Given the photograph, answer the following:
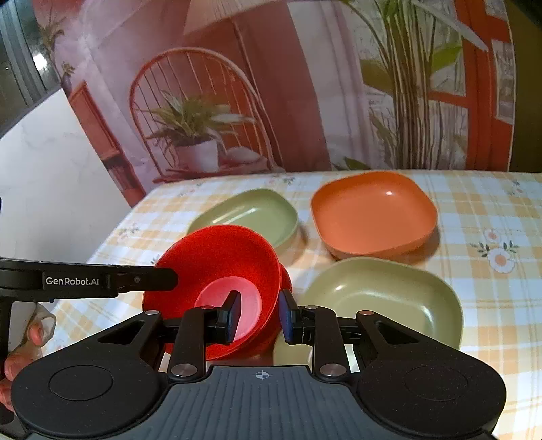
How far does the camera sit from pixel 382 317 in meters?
0.084

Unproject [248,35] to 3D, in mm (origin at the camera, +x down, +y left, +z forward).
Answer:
(-363, 22, 350)

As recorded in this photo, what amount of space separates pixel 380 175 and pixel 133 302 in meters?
0.393

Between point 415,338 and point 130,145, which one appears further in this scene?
point 130,145

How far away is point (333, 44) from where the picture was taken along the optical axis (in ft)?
1.038

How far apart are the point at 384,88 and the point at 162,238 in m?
0.467

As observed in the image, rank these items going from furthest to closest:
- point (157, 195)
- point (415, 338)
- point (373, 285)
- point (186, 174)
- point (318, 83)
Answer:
point (186, 174), point (157, 195), point (318, 83), point (373, 285), point (415, 338)

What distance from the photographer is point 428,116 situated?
0.328 metres

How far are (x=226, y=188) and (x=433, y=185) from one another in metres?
0.371

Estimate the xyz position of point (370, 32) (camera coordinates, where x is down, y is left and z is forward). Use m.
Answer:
(-0.321, -0.173, 0.273)

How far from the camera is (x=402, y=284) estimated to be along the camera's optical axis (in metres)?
0.205

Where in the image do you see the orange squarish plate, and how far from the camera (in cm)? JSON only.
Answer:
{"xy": [373, 213], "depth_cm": 29.8}

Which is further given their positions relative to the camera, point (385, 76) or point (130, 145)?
point (130, 145)

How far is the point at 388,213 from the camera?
0.290 meters

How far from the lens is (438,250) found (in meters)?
0.232

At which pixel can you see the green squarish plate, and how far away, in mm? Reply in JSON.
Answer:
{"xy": [251, 217], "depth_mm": 373}

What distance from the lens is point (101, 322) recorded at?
0.316m

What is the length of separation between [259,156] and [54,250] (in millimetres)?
990

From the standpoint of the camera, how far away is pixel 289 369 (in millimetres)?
58

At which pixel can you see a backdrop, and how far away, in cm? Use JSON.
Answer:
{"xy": [305, 102], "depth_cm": 42.2}

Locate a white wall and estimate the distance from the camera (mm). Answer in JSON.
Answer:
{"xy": [51, 176], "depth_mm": 773}
